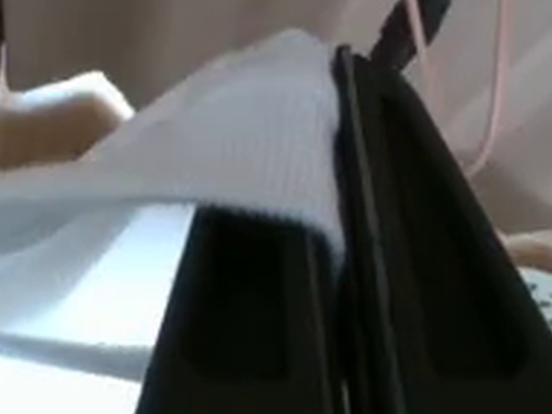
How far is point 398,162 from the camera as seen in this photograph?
111 mm

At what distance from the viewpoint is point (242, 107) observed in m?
0.113

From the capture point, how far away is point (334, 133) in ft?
0.372

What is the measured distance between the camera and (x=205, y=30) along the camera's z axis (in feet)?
3.787

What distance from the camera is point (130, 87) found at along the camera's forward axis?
1.357 meters

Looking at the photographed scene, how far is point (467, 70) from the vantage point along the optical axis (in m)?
1.106
